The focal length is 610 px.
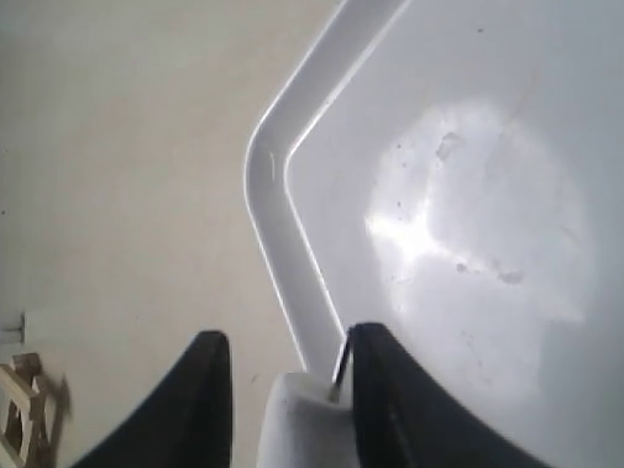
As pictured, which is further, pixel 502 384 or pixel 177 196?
pixel 177 196

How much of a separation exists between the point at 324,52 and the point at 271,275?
0.09 meters

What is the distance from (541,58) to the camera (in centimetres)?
15.2

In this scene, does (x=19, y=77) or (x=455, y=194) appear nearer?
(x=455, y=194)

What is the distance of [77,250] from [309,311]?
301mm

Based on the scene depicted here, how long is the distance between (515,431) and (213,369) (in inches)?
3.76

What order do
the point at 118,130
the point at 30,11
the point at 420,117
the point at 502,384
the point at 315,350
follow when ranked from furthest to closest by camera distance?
the point at 30,11 > the point at 118,130 > the point at 315,350 > the point at 420,117 > the point at 502,384

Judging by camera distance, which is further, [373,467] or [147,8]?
[147,8]

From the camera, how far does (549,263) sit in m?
0.15

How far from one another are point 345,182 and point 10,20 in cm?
60.6

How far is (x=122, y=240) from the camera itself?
0.39m

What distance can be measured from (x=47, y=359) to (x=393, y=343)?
493 mm

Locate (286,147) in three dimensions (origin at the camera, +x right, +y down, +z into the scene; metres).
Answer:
(-0.010, -0.034, 0.237)

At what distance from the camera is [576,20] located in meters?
0.14

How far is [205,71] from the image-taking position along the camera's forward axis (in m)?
0.30

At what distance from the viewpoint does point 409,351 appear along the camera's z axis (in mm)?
188

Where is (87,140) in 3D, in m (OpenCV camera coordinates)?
(-0.167, -0.070, 0.446)

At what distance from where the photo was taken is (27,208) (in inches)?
23.04

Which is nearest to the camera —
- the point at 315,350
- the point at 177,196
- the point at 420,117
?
the point at 420,117

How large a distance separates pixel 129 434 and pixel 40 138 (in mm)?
537

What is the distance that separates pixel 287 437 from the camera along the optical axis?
0.394 ft

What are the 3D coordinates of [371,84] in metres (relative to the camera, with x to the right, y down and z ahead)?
(0.020, -0.049, 0.200)

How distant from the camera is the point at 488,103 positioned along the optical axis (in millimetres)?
164
